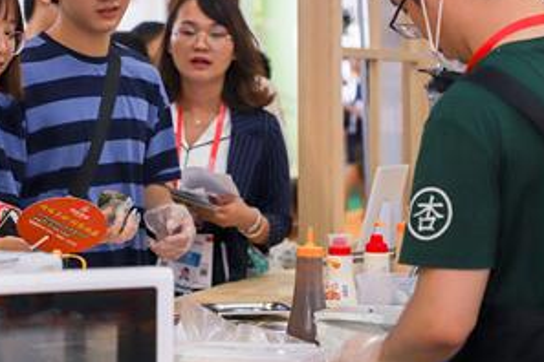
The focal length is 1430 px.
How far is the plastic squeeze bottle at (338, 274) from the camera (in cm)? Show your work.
Endpoints: (336, 233), (341, 306)
Physical size ~ 15.3 cm
Apparent size = sqrt((341 - 336)**2 + (306 - 233)**2) = 73 px
Distance = focal length * physical size / apparent size = 1430 * 15.3 / 73 = 299.7 cm
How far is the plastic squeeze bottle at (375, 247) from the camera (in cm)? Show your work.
Endpoints: (378, 222), (377, 272)
Physical size ~ 10.6 cm
Apparent size = sqrt((378 - 377)**2 + (272 - 222)**2) = 50 px
Distance = focal length * physical size / apparent size = 1430 * 10.6 / 50 = 303.2 cm
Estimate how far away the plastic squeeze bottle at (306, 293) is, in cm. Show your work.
Endpoints: (312, 230), (299, 339)
Physical size ~ 21.7 cm
Apparent size = sqrt((312 - 299)**2 + (339 - 230)**2) = 110 px
Distance = focal length * physical size / apparent size = 1430 * 21.7 / 110 = 282.1 cm
